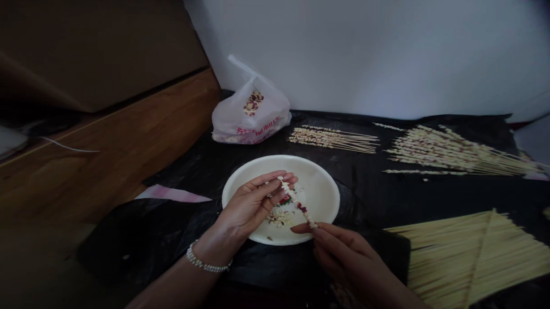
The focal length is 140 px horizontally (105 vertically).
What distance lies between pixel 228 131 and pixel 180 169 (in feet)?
0.63

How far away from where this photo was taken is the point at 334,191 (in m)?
0.26

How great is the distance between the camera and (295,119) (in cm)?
52.5

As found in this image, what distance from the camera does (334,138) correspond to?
1.415 ft

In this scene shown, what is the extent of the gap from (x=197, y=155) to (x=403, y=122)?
688 mm

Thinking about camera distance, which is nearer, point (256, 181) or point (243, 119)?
point (256, 181)

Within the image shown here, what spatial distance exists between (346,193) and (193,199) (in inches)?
13.67

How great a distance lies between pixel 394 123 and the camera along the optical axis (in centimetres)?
47.7

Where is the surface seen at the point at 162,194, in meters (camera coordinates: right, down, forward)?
(-0.270, 0.127, 0.334)

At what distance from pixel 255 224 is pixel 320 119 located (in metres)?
0.48

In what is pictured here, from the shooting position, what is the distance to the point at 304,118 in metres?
0.52

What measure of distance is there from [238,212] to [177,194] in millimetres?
235

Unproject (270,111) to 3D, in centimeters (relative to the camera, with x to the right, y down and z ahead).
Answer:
(-1.1, -13.3, 33.2)

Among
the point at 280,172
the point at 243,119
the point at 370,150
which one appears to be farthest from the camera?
the point at 370,150

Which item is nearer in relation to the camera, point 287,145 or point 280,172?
point 280,172

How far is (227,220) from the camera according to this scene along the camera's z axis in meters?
0.18

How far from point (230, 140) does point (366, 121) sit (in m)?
0.47

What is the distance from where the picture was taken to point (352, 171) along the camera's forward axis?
1.148 feet

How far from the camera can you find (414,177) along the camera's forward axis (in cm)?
32.8

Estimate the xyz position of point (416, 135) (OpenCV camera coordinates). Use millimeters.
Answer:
(411, -73, 405)

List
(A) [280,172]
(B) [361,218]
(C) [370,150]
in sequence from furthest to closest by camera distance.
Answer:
(C) [370,150]
(B) [361,218]
(A) [280,172]

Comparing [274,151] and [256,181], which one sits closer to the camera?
[256,181]

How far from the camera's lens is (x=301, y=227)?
7.76 inches
